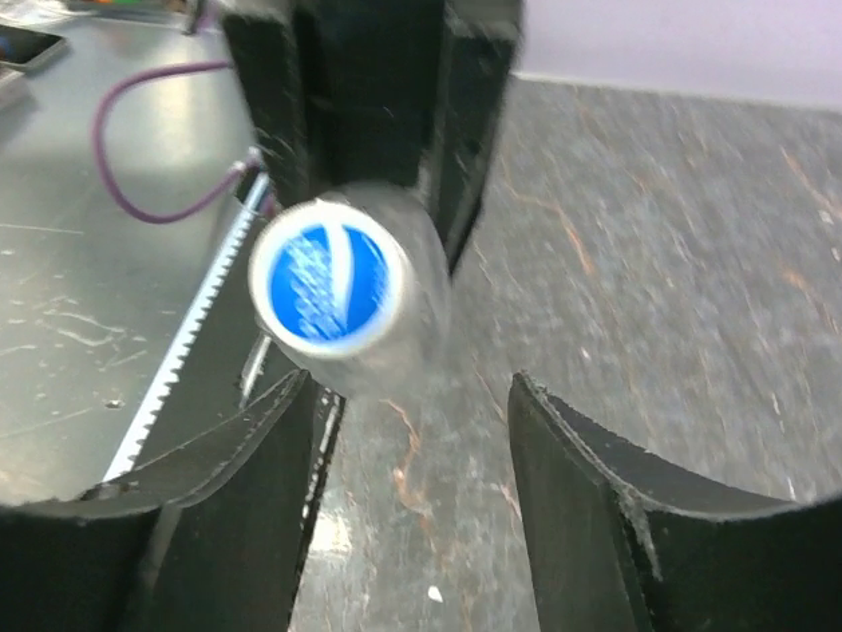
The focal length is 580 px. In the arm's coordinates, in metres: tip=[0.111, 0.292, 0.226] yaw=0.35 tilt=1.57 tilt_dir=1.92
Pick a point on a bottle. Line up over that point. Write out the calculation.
Bottle: pixel (351, 289)
Spot straight below the gripper: (411, 380)
Error right in the image ≈ -0.013 m
Error up in the image ≈ -0.007 m (measured parallel to the ground, though from here the point appears above the landing spot)
Image right, in the arm's axes = (cos(yaw), sin(yaw)) = (cos(0.35), sin(0.35)) = (0.939, 0.343)
Image up, in the arm's axes = (-sin(yaw), cos(yaw)) = (-0.343, 0.939)
Move = error right × image right + error up × image up = -0.013 × (0.939, 0.343) + (-0.007) × (-0.343, 0.939) = (-0.010, -0.011) m
Goal = tip + move = (0.111, 0.292) + (-0.010, -0.011) = (0.101, 0.281) m
Distance to move = √((-0.010)² + (-0.011)²) = 0.015 m
Lined up before the move (within 0.02 m)? 0.015 < 0.02, so yes
